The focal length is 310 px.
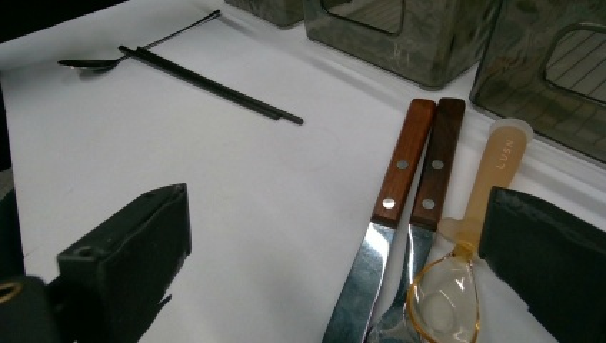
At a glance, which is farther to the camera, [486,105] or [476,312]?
[486,105]

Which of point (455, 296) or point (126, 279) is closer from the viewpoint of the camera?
point (126, 279)

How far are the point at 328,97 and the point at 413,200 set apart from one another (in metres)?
0.107

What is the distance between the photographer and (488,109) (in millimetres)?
193

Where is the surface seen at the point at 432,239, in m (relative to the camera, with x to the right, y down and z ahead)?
(0.059, 0.031, 0.142)

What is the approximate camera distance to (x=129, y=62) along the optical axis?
0.330 meters

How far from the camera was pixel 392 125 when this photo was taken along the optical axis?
201 millimetres

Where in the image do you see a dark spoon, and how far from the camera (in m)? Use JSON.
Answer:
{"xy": [92, 65], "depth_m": 0.320}

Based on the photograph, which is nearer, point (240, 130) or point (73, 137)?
point (240, 130)

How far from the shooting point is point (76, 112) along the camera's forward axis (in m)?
0.276

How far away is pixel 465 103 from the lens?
0.622 ft

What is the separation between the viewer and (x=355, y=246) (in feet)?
0.489

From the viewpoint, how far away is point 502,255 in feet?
0.255

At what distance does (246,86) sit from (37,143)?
0.176m

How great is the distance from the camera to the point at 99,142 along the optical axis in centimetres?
24.0

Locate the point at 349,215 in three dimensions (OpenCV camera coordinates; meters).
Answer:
(0.024, 0.023, 0.161)

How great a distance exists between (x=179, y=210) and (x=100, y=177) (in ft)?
0.557

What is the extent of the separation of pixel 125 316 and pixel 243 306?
0.084m

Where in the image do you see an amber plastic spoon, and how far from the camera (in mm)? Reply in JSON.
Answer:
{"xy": [492, 167], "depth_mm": 151}
